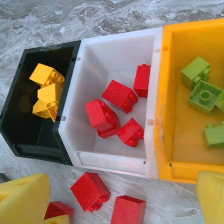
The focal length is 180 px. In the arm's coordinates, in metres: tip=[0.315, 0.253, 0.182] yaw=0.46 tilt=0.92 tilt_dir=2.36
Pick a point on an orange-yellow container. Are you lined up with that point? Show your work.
Orange-yellow container: pixel (162, 117)
Spot straight below the gripper: (172, 186)
Gap right in the image ≈ 0.010 m (measured in the arm's xy plane; from this camera angle, the point appears left of the landing spot)
Gap up in the image ≈ 0.063 m
Image right, in the arm's axes = (cos(yaw), sin(yaw)) = (cos(0.46), sin(0.46)) = (0.896, 0.444)
Image up, in the arm's axes = (-sin(yaw), cos(yaw)) = (-0.444, 0.896)
Move = gap right × image right + gap up × image up = 0.010 × (0.896, 0.444) + 0.063 × (-0.444, 0.896) = (-0.019, 0.061) m
New position = tip + move = (0.315, 0.253) + (-0.019, 0.061) = (0.296, 0.314) m
Length of the move = √((-0.019)² + 0.061²) = 0.064 m
Lined up (within 0.02 m)? 0.064 ≥ 0.02, so no
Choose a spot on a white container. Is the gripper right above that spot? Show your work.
White container: pixel (111, 161)
Spot straight below the gripper: (172, 186)
Gap right in the image ≈ -0.064 m
Gap up in the image ≈ 0.031 m
Image right, in the arm's axes = (cos(yaw), sin(yaw)) = (cos(0.46), sin(0.46)) = (0.896, 0.444)
Image up, in the arm's axes = (-sin(yaw), cos(yaw)) = (-0.444, 0.896)
Move = gap right × image right + gap up × image up = -0.064 × (0.896, 0.444) + 0.031 × (-0.444, 0.896) = (-0.071, -0.001) m
New position = tip + move = (0.315, 0.253) + (-0.071, -0.001) = (0.244, 0.252) m
Length of the move = √((-0.071)² + (-0.001)²) = 0.071 m
Lined up (within 0.02 m)? 0.071 ≥ 0.02, so no
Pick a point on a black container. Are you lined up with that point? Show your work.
Black container: pixel (27, 140)
Spot straight below the gripper: (172, 186)
Gap right in the image ≈ -0.231 m
Gap up in the image ≈ 0.077 m
Image right, in the arm's axes = (cos(yaw), sin(yaw)) = (cos(0.46), sin(0.46)) = (0.896, 0.444)
Image up, in the arm's axes = (-sin(yaw), cos(yaw)) = (-0.444, 0.896)
Move = gap right × image right + gap up × image up = -0.231 × (0.896, 0.444) + 0.077 × (-0.444, 0.896) = (-0.241, -0.034) m
New position = tip + move = (0.315, 0.253) + (-0.241, -0.034) = (0.074, 0.219) m
Length of the move = √((-0.241)² + (-0.034)²) = 0.243 m
Lined up (within 0.02 m)? 0.243 ≥ 0.02, so no
